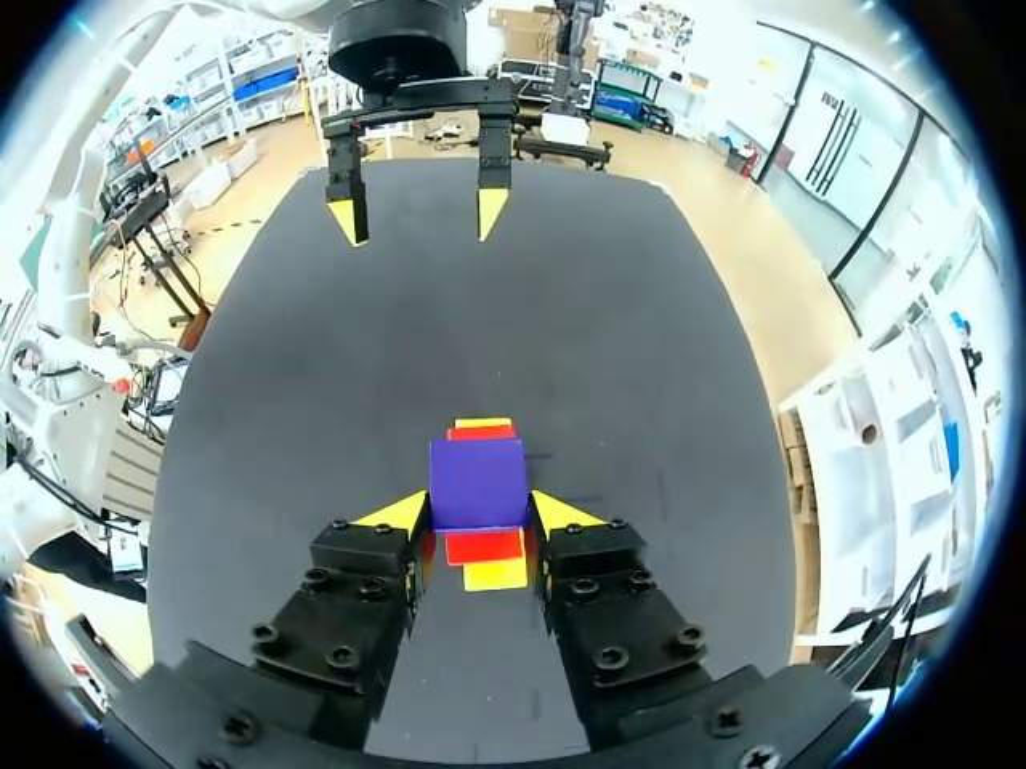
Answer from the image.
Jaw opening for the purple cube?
29 mm

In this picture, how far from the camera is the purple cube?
95 mm

